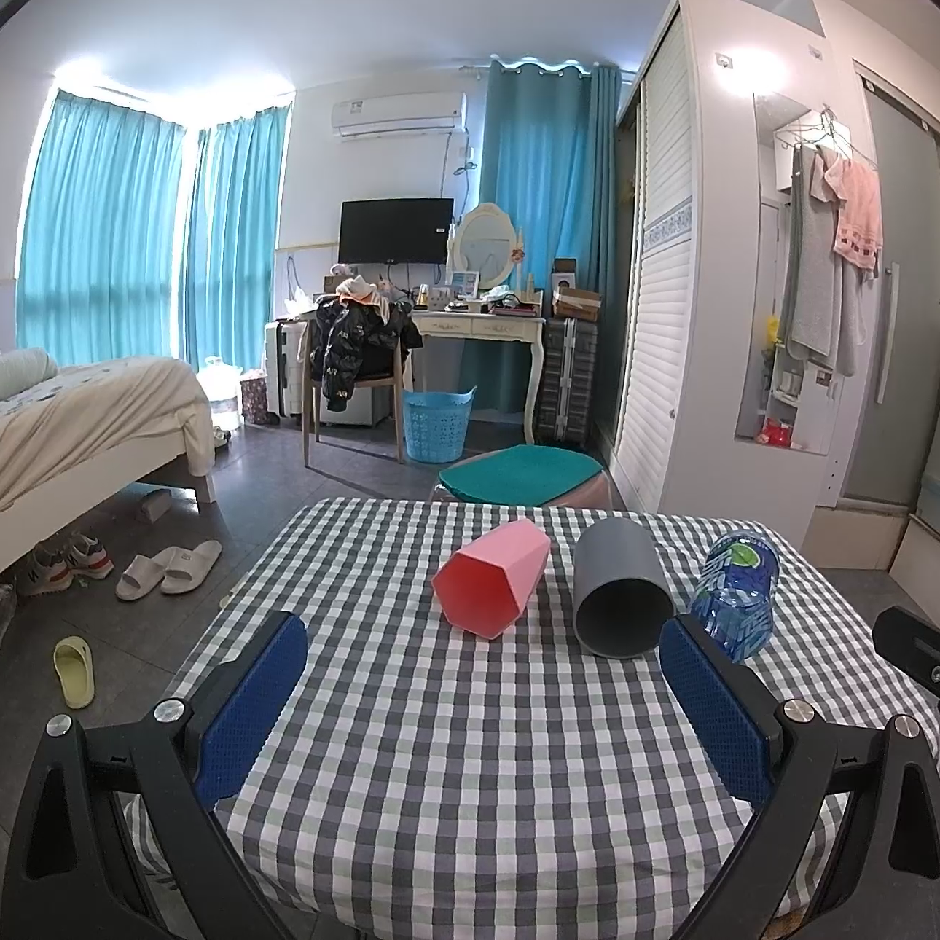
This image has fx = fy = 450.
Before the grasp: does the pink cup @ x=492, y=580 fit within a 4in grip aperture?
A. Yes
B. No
A
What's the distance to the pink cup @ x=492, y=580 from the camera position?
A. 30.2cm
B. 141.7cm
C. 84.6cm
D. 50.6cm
A
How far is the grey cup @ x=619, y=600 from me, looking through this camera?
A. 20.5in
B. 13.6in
B
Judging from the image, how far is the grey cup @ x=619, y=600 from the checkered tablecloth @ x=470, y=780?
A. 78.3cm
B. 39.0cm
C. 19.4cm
C
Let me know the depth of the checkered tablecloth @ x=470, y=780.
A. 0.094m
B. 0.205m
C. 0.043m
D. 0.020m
B
